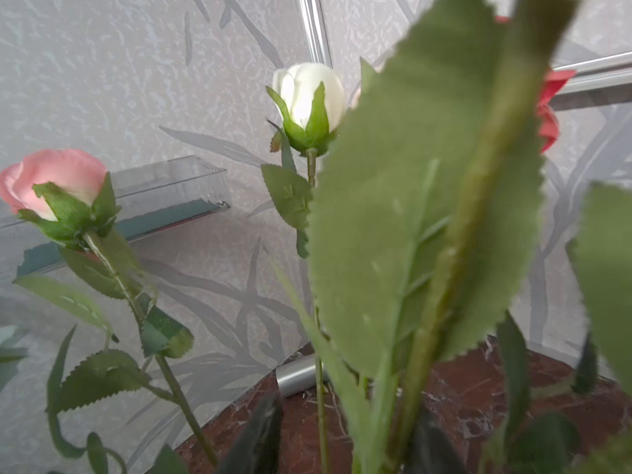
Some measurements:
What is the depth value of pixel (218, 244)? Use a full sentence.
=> Pixel (218, 244) sits 580 mm from the camera.
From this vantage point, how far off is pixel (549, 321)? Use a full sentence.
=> From the lens, pixel (549, 321) is about 483 mm away.
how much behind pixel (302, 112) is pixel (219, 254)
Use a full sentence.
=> Pixel (219, 254) sits deeper in the scene than pixel (302, 112), by 382 mm.
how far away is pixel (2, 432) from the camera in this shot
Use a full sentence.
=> Seen from the camera, pixel (2, 432) lies at a depth of 440 mm.
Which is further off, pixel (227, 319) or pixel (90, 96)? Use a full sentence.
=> Of the two, pixel (227, 319) and pixel (90, 96), the farther is pixel (227, 319).
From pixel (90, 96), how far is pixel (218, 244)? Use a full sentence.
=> Going straight from pixel (90, 96) to pixel (218, 244) covers 272 mm.
